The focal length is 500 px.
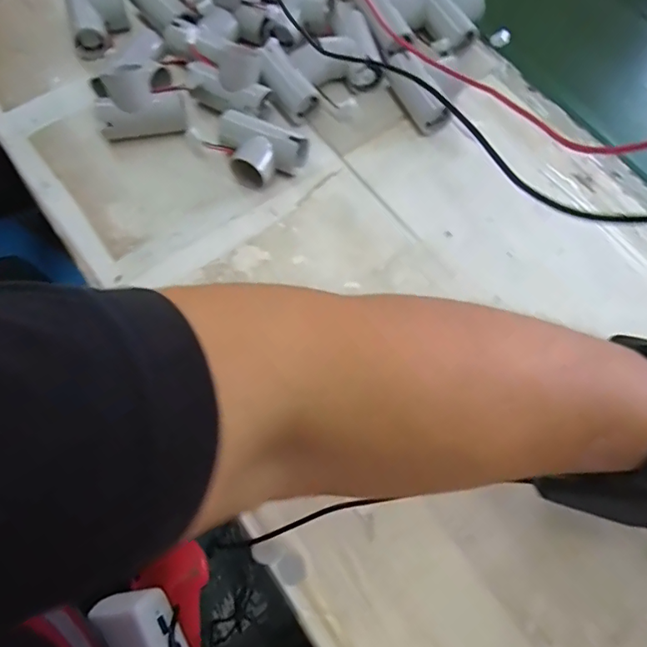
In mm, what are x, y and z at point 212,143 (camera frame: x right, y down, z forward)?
(-98, -158, 441)

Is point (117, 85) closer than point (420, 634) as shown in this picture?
No

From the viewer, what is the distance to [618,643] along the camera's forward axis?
12.12 inches

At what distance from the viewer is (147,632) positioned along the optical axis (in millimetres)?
343

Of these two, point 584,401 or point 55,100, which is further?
point 55,100

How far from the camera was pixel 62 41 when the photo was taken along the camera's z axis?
1.628 feet

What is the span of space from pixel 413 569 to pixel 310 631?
0.075m

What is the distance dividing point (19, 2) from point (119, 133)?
0.220 m

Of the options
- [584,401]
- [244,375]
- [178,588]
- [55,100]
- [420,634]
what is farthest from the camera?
[178,588]

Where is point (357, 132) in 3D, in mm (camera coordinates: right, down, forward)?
(32, -178, 466)

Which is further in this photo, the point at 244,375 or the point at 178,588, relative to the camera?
the point at 178,588

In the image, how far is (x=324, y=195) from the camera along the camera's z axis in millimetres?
434

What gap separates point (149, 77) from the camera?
1.445 ft

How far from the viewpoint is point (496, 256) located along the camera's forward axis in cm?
42.0

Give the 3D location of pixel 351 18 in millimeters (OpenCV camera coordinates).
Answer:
(28, -299, 489)

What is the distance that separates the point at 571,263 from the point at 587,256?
0.015m

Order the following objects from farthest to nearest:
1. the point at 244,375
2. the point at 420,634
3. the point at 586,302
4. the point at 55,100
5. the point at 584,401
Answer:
1. the point at 55,100
2. the point at 586,302
3. the point at 420,634
4. the point at 584,401
5. the point at 244,375

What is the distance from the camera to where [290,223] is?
16.70 inches

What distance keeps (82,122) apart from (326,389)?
0.410 meters

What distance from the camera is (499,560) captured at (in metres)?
0.321

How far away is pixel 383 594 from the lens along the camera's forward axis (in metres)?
0.321

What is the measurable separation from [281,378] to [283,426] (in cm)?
1.8

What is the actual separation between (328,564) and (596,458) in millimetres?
186
